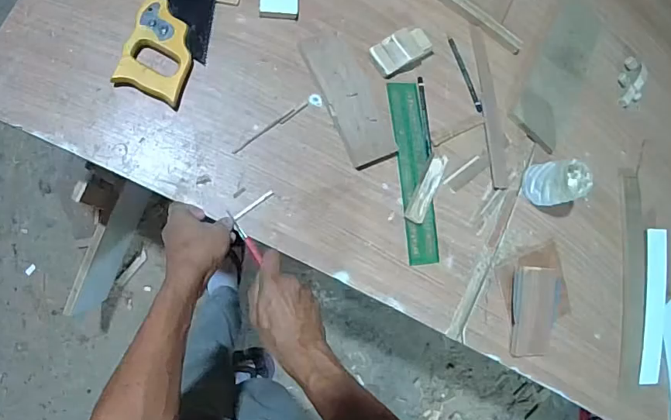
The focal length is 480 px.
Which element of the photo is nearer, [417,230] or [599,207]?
[417,230]

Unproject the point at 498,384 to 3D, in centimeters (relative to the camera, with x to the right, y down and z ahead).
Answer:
(57.3, 57.1, 148.5)

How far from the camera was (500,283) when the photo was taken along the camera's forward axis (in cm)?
67.4

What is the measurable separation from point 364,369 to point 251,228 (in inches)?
36.46

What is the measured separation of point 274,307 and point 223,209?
0.14 m

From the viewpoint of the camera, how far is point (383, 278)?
62.8 centimetres

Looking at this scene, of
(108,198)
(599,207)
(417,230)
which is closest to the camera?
(417,230)

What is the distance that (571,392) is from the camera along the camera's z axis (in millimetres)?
692

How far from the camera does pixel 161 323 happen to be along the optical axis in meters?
0.41

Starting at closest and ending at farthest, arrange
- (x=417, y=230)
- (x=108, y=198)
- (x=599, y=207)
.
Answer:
(x=417, y=230) → (x=599, y=207) → (x=108, y=198)

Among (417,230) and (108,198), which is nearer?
(417,230)

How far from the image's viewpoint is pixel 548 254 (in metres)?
0.70

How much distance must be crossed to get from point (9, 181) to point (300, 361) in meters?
1.22

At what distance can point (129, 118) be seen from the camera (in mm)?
573

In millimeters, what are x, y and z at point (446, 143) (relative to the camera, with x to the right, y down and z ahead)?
(159, -97, 669)

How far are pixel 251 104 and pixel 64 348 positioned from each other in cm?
103.0

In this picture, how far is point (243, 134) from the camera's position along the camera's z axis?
1.984 ft

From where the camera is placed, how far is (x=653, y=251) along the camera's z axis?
0.75 metres

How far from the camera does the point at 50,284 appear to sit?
3.921 ft

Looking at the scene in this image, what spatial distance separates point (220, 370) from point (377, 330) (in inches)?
25.49

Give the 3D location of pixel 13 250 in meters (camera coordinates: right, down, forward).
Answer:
(-0.952, 0.090, 1.183)

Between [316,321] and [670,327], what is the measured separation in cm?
73.5
